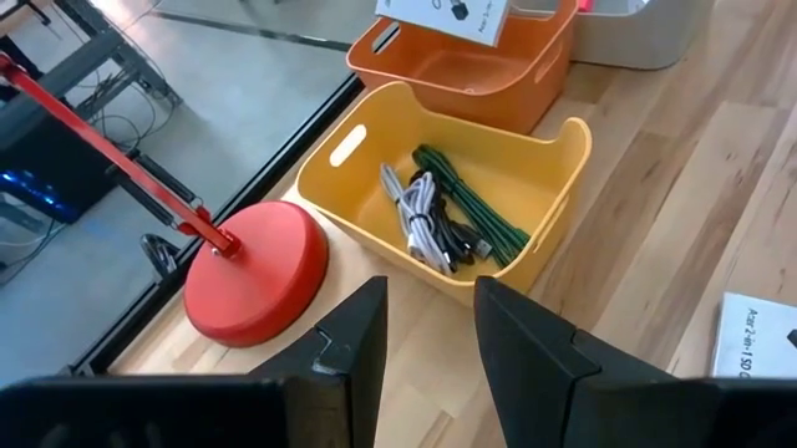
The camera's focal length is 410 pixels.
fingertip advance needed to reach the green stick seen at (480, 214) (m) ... 0.214
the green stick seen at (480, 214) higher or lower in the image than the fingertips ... higher
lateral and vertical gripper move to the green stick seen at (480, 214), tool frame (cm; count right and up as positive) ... 5.2, -4.6
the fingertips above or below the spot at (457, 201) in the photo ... below
